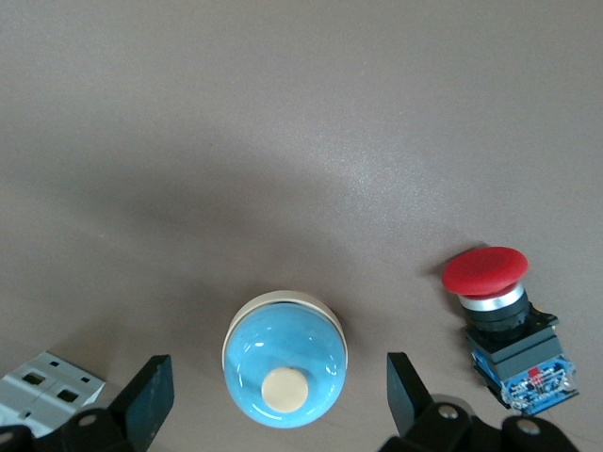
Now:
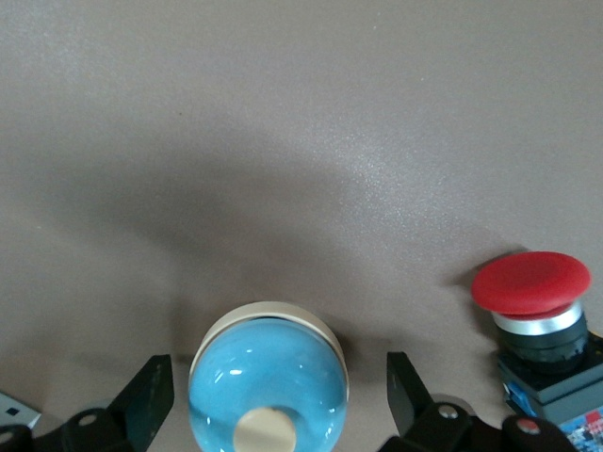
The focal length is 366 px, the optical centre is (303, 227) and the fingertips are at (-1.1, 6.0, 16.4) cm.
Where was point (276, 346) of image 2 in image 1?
[290, 324]
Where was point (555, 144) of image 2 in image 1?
[507, 161]
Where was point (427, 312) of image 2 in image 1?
[409, 296]
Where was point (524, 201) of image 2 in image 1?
[484, 207]
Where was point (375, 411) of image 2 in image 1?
[368, 376]
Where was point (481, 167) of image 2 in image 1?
[450, 180]
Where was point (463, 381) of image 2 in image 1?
[439, 352]
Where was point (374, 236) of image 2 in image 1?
[365, 237]
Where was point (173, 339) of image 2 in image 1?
[209, 320]
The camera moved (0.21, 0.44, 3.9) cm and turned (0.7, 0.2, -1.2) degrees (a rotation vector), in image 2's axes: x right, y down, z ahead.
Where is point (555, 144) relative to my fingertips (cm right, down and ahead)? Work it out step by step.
Same point in image 1: (507, 161)
Lens distortion: small
With the camera's turn undone = (507, 161) rotated by (-0.7, -0.2, 1.2) degrees = (506, 170)
Shift in x = 506 - 555 = -49 px
Pixels from centre = 506 - 303 = 203 px
Depth = (focal length * move right - pixels from centre * move ahead) / shift = (366 * 0.21 - 203 * 3.9) / (-49) = (76.86 - 791.7) / (-49) = -714.84 / (-49) = 14.6 cm
Right of the camera: about 10.2 cm
Down from the camera: about -3.4 cm
From the fingertips = (right, down, depth) - fingertips = (10.2, -3.4, 14.6) - (-1.1, 6.0, 16.4) = (11.3, -9.4, -1.8) cm
Between the fingers? no
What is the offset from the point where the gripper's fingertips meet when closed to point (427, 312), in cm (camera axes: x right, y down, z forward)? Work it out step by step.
Same point in image 1: (409, 296)
Lens distortion: small
With the camera's turn undone = (409, 296) rotated by (-0.7, -0.2, 1.2) degrees = (406, 303)
Shift in x = 406 - 427 = -21 px
Pixels from centre = 406 - 303 = 103 px
Depth = (focal length * move right - pixels from centre * move ahead) / shift = (366 * 0.21 - 103 * 3.9) / (-21) = (76.86 - 401.7) / (-21) = -324.84 / (-21) = 15.5 cm
Right of the camera = (x - centre x) * depth / focal length = (427 - 303) * 15.5 / 366 = 5.3 cm
Down from the camera = (y - centre y) * depth / focal length = (312 - 227) * 15.5 / 366 = 3.6 cm
From the fingertips = (right, down, depth) - fingertips = (5.3, 3.6, 15.5) - (-1.1, 6.0, 16.4) = (6.4, -2.4, -0.9) cm
Between the fingers? no
